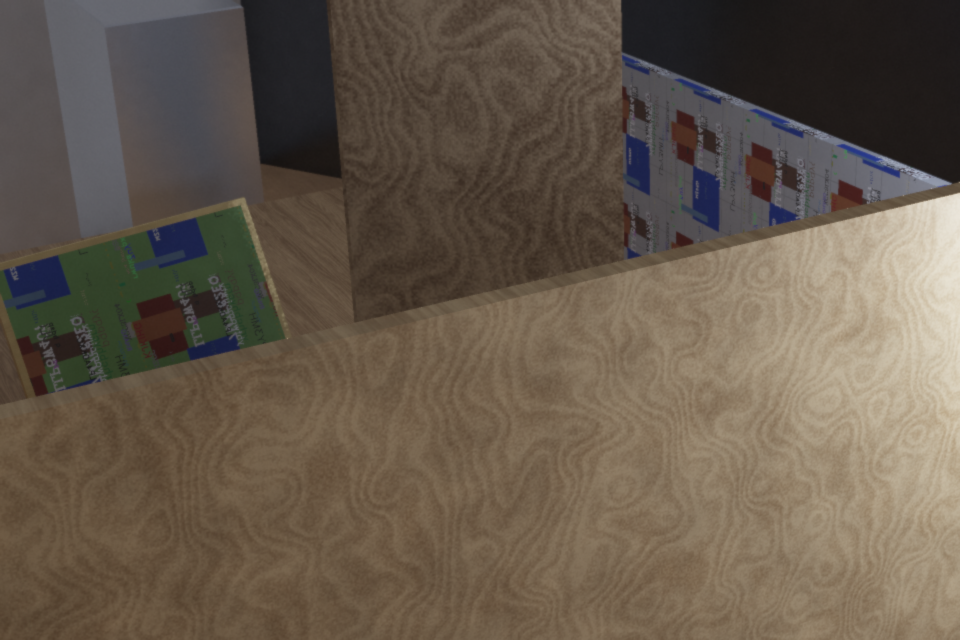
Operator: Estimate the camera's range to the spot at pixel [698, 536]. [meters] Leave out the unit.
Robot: 1.25
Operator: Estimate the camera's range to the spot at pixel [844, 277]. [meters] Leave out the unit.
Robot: 1.23
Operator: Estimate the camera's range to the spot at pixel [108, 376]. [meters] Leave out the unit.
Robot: 1.91
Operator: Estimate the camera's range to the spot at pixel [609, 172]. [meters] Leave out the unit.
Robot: 1.41
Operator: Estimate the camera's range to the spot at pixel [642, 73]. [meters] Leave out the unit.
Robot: 2.31
